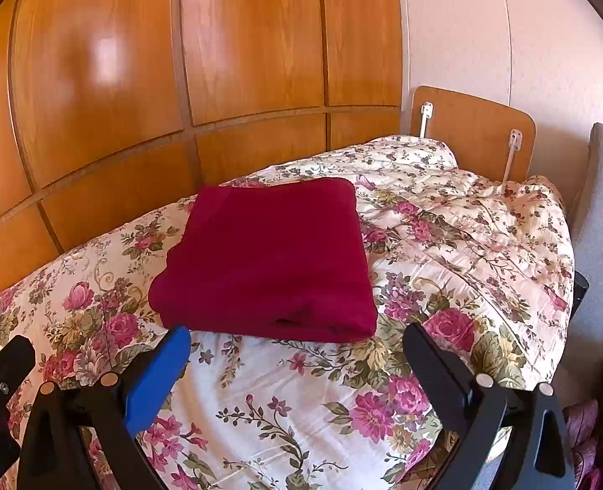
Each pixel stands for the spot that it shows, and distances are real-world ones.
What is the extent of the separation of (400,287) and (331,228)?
0.350 feet

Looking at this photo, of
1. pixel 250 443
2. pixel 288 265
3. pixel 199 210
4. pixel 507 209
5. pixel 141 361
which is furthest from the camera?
pixel 507 209

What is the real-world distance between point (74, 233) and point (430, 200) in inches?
30.76

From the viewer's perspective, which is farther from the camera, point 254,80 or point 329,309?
point 254,80

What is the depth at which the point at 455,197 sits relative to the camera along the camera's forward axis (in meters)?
0.483

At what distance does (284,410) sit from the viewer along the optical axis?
17.4 centimetres

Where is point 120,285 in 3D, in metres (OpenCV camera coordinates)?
(-0.252, 0.054, 0.294)

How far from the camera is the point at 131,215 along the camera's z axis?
495 mm

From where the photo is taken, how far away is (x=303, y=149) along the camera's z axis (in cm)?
69.7

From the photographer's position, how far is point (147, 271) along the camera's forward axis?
1.044 ft

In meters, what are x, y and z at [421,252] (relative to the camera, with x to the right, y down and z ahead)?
(0.160, 0.009, 0.320)

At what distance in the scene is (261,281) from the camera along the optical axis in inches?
8.61

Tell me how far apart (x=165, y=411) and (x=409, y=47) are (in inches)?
44.76

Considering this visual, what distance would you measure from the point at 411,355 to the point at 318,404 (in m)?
0.121

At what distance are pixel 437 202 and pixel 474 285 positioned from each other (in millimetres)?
251

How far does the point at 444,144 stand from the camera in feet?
2.255

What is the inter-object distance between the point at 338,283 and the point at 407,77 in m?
0.924

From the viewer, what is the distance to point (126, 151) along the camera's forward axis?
428mm

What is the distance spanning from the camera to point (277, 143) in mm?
641

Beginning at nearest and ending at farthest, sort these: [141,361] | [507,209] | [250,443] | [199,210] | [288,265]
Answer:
[141,361] → [250,443] → [288,265] → [199,210] → [507,209]

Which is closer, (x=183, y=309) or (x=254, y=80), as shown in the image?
(x=183, y=309)

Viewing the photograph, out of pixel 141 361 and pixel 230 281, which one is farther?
pixel 230 281

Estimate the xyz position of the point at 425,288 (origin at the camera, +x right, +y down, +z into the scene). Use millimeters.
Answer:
(146, 50, 277)
